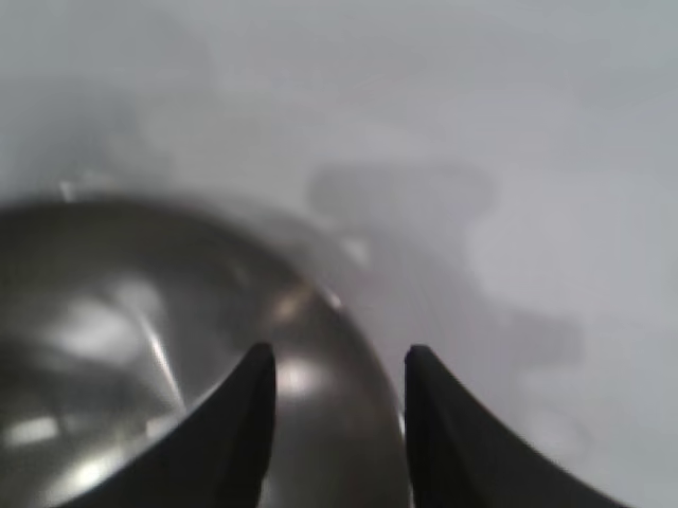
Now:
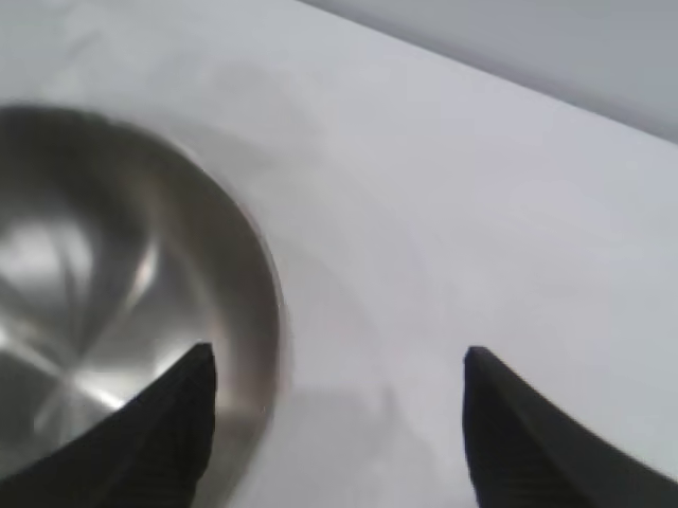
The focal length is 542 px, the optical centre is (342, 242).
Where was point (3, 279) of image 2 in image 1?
out of view
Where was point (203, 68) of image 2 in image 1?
out of view
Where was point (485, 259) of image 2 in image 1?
[461, 185]
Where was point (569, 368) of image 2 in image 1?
[556, 298]
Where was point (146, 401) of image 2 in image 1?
on the gripper
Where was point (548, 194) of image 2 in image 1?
[538, 85]
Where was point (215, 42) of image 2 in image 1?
out of view
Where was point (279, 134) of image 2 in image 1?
[210, 64]
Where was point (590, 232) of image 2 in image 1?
[590, 128]
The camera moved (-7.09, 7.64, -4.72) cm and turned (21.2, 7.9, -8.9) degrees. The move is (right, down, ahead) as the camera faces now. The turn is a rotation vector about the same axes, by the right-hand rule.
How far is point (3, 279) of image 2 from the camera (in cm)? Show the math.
Same point in image 1: out of view, so can't triangulate
Depth ≈ 30.5 cm
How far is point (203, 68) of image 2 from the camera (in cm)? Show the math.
Same point in image 1: out of view, so can't triangulate
Depth ≈ 39.7 cm
